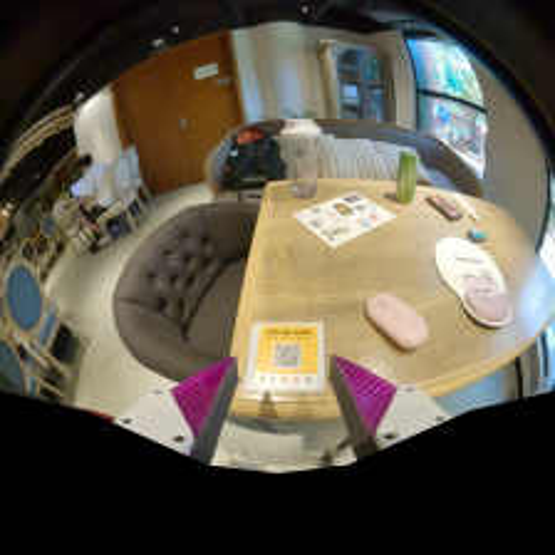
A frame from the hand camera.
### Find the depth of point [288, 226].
Roughly 47.1 centimeters.

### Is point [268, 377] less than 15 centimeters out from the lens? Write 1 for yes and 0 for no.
0

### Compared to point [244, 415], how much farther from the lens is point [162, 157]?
233.5 centimeters.

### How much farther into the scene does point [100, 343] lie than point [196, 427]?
It's 101.0 centimeters deeper.

